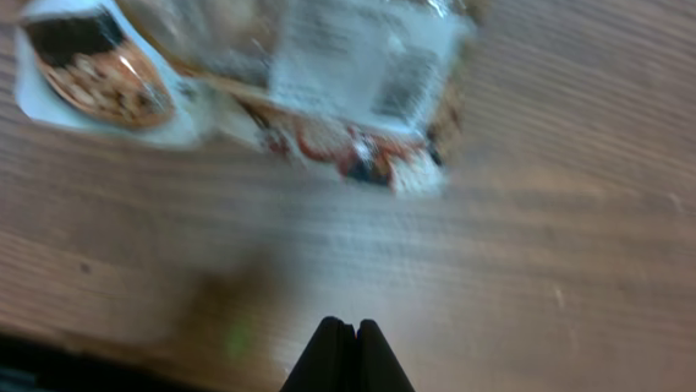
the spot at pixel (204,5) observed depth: 110 mm.
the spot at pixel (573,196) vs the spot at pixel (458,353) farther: The spot at pixel (458,353).
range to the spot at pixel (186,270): 206 mm.
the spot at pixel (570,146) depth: 156 mm.
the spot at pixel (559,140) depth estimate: 156 mm.
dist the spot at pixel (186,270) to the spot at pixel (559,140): 185 mm.
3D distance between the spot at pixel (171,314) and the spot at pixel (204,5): 174 mm.
